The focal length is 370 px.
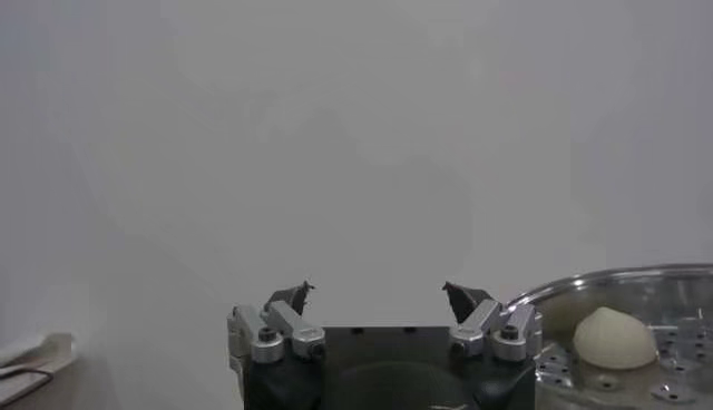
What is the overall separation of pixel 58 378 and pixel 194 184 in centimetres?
40.0

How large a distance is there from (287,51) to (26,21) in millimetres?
422

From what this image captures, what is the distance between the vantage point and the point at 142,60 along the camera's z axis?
603mm

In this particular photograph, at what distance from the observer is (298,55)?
2.024 ft

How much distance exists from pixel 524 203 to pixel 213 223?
0.538m

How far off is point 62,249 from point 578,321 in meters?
0.788

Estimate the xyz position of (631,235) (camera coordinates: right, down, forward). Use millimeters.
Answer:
(486, 52, 647)

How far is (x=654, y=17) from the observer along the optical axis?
0.630 m

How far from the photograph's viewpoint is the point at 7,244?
60.4cm

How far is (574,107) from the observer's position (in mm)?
635

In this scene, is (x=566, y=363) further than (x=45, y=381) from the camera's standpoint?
No

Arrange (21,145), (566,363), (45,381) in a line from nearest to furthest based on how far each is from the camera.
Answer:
1. (566,363)
2. (45,381)
3. (21,145)

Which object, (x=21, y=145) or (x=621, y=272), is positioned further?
(x=21, y=145)

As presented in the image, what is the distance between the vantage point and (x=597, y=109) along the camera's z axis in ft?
2.086

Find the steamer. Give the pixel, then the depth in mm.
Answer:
(624, 284), 442 mm

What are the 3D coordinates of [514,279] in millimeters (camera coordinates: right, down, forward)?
(276, 128, 647)

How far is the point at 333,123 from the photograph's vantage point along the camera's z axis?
624 mm

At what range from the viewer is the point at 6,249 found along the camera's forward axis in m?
0.604
